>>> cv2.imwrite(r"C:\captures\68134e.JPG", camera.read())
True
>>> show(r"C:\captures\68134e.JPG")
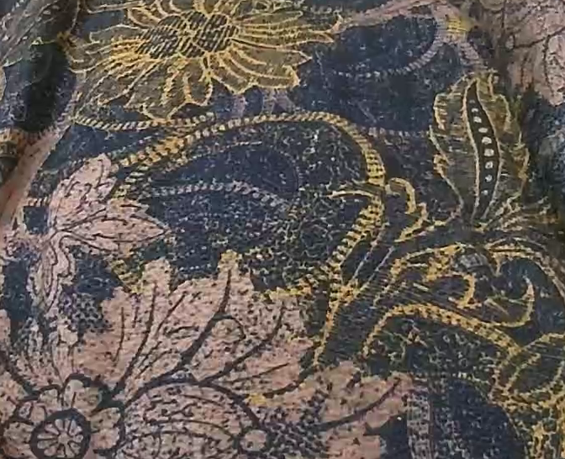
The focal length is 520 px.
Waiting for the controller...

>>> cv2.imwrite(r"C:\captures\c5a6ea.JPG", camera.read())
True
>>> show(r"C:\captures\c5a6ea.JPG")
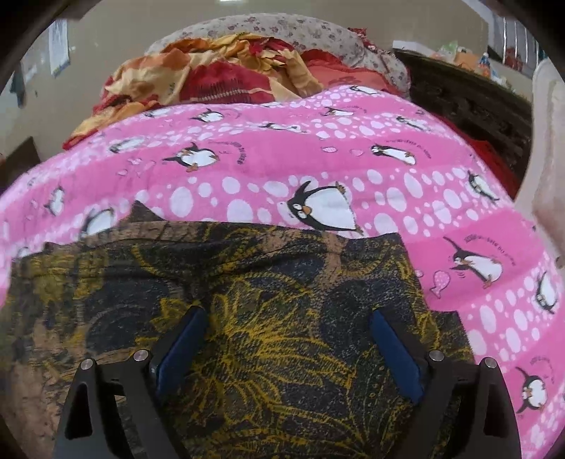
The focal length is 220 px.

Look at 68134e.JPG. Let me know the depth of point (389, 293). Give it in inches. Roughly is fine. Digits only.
5

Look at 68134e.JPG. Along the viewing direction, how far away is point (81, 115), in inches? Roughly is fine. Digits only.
7

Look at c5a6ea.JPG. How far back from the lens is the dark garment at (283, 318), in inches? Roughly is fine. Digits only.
4

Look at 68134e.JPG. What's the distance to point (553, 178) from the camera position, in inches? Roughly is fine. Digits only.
5

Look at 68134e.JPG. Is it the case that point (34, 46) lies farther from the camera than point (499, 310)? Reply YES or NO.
YES

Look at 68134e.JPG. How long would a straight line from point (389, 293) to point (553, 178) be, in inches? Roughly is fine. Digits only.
2

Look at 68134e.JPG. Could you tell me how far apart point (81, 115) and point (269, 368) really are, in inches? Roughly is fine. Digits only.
5

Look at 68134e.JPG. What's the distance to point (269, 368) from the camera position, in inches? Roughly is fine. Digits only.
5

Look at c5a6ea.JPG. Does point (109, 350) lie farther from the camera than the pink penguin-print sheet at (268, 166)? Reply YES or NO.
NO

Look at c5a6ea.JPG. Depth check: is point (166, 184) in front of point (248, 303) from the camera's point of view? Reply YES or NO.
NO

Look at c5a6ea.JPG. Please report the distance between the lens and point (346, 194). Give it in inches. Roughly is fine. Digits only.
6

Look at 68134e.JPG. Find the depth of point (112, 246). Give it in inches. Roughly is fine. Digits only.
6

